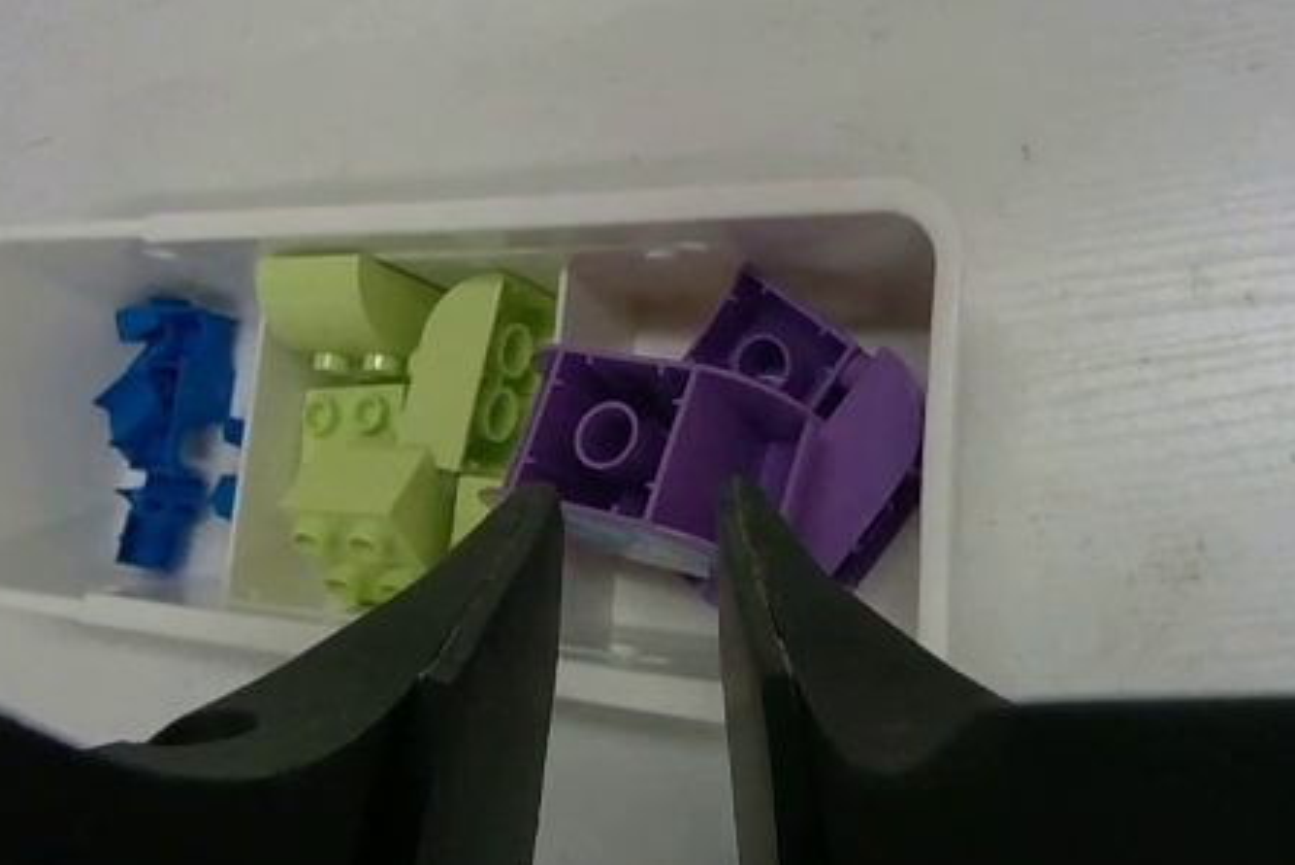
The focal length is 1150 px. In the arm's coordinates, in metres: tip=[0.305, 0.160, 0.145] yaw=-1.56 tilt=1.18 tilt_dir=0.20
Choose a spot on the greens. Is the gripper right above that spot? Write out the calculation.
Greens: pixel (394, 420)
Spot straight below the gripper: (874, 568)
Error right in the image ~ -0.114 m
Error up in the image ~ 0.040 m
Image right, in the arm's axes = (cos(yaw), sin(yaw)) = (cos(-1.56), sin(-1.56)) = (0.011, -1.000)
Image up, in the arm's axes = (-sin(yaw), cos(yaw)) = (1.000, 0.011)
Move = error right * image right + error up * image up = -0.114 * (0.011, -1.000) + 0.040 * (1.000, 0.011) = (0.039, 0.114) m
Goal = tip + move = (0.305, 0.160) + (0.039, 0.114) = (0.344, 0.274) m
Distance to move = sqrt(0.039**2 + 0.114**2) = 0.120 m
Lined up (within 0.02 m)? 0.120 >= 0.02, so no
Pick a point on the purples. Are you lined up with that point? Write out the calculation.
Purples: pixel (758, 406)
Spot straight below the gripper: (874, 568)
Error right in the image ~ -0.006 m
Error up in the image ~ 0.026 m
Image right, in the arm's axes = (cos(yaw), sin(yaw)) = (cos(-1.56), sin(-1.56)) = (0.011, -1.000)
Image up, in the arm's axes = (-sin(yaw), cos(yaw)) = (1.000, 0.011)
Move = error right * image right + error up * image up = -0.006 * (0.011, -1.000) + 0.026 * (1.000, 0.011) = (0.026, 0.006) m
Goal = tip + move = (0.305, 0.160) + (0.026, 0.006) = (0.331, 0.166) m
Distance to move = sqrt(0.026**2 + 0.006**2) = 0.027 m
Lined up (within 0.02 m)? 0.027 >= 0.02, so no
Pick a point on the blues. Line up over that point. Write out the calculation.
Blues: pixel (167, 415)
Spot straight below the gripper: (874, 568)
Error right in the image ~ -0.194 m
Error up in the image ~ 0.050 m
Image right, in the arm's axes = (cos(yaw), sin(yaw)) = (cos(-1.56), sin(-1.56)) = (0.011, -1.000)
Image up, in the arm's axes = (-sin(yaw), cos(yaw)) = (1.000, 0.011)
Move = error right * image right + error up * image up = -0.194 * (0.011, -1.000) + 0.050 * (1.000, 0.011) = (0.048, 0.195) m
Goal = tip + move = (0.305, 0.160) + (0.048, 0.195) = (0.353, 0.355) m
Distance to move = sqrt(0.048**2 + 0.195**2) = 0.201 m
Lined up already (within 0.02 m)? 0.201 >= 0.02, so no
